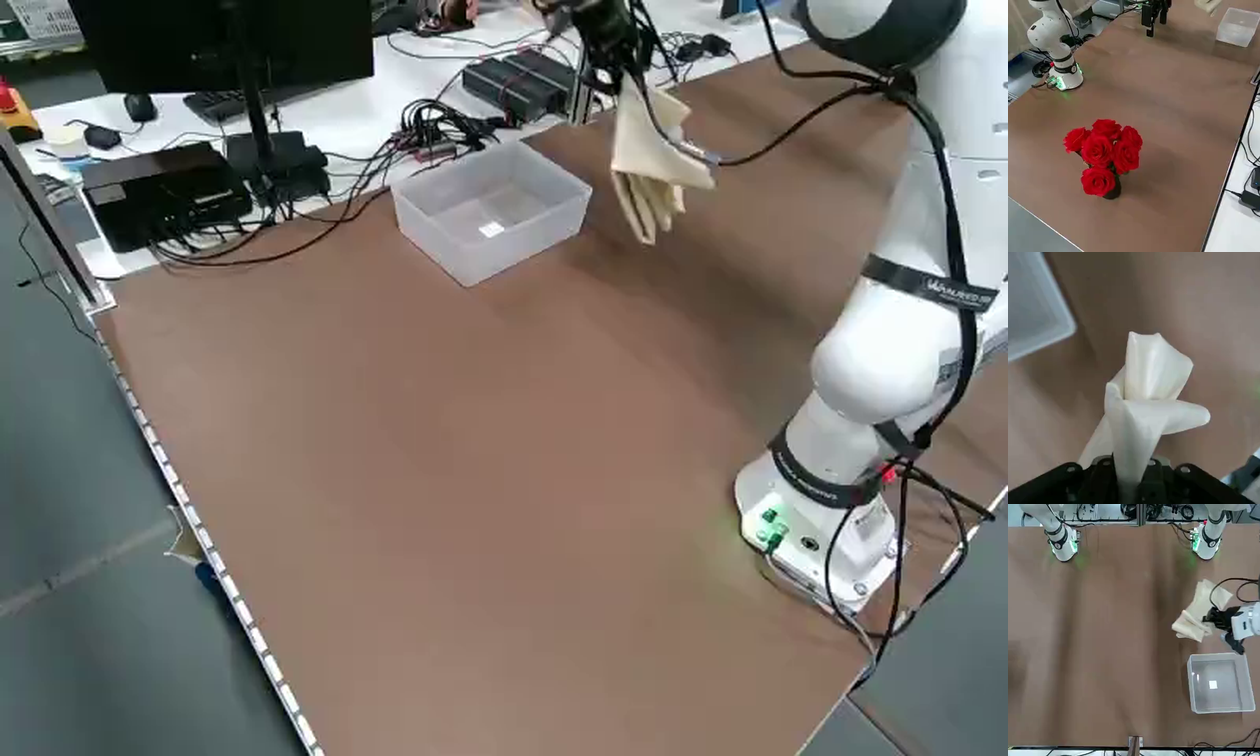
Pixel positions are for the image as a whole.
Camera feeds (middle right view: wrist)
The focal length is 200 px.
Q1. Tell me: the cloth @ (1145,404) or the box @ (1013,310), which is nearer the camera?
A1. the cloth

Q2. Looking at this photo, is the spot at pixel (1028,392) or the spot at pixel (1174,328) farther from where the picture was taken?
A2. the spot at pixel (1174,328)

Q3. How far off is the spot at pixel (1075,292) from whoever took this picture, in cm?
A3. 39.8 cm

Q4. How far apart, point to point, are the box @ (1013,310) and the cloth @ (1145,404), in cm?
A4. 34.5 cm

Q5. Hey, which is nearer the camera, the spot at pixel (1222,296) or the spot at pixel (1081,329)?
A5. the spot at pixel (1081,329)

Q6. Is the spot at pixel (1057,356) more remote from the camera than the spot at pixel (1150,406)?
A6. yep

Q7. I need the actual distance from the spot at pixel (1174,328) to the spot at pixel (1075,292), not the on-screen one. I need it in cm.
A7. 25.1 cm

